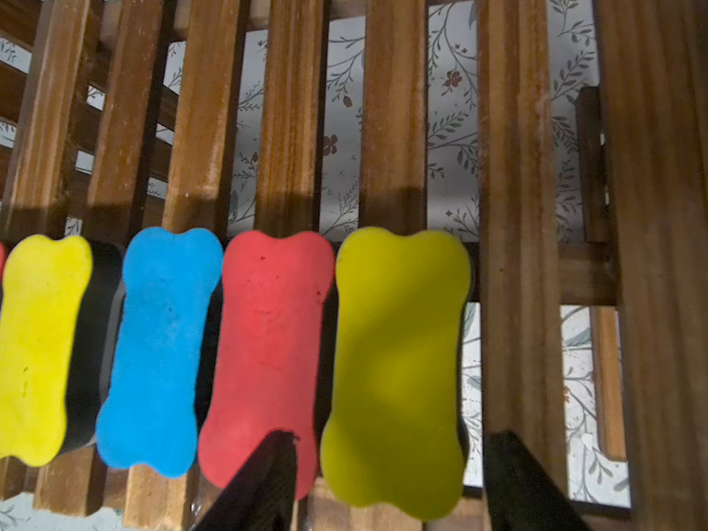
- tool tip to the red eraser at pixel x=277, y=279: 5.8 cm
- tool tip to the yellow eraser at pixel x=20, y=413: 13.4 cm
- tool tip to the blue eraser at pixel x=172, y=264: 9.3 cm
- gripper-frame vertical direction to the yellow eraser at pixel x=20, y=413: down
